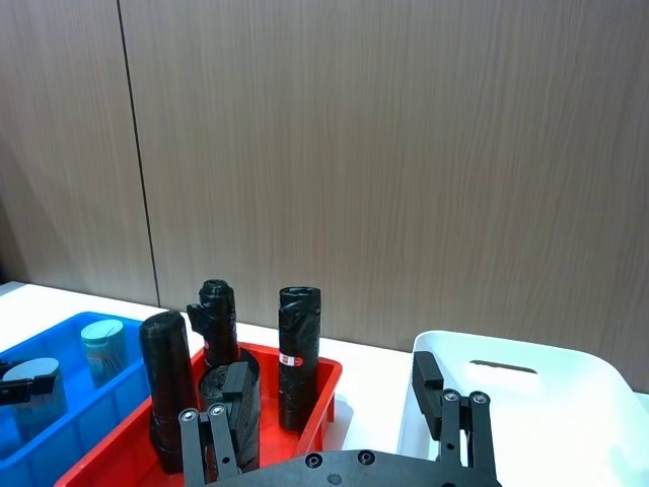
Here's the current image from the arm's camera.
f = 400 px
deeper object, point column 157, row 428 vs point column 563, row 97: Point column 563, row 97
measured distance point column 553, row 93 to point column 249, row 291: 0.513 metres
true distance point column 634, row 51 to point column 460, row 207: 0.239 metres
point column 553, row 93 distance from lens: 0.453 metres
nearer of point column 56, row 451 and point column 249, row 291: Point column 56, row 451
